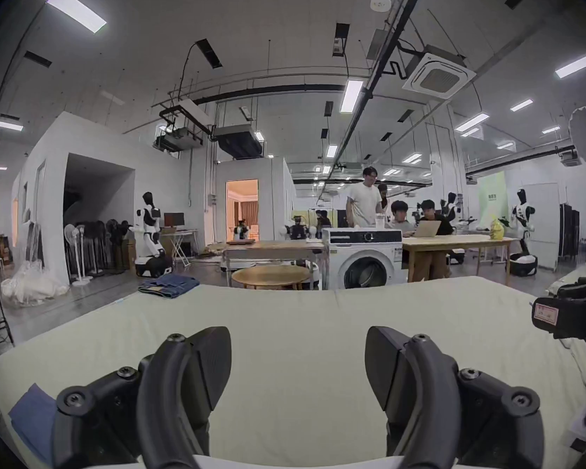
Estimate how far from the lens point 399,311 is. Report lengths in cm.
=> 65 cm
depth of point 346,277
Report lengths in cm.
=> 146 cm
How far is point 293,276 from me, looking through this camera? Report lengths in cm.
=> 177 cm
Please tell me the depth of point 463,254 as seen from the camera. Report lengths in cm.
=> 321 cm
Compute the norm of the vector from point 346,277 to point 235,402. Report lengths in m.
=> 1.29 m
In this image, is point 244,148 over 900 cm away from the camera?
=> Nope
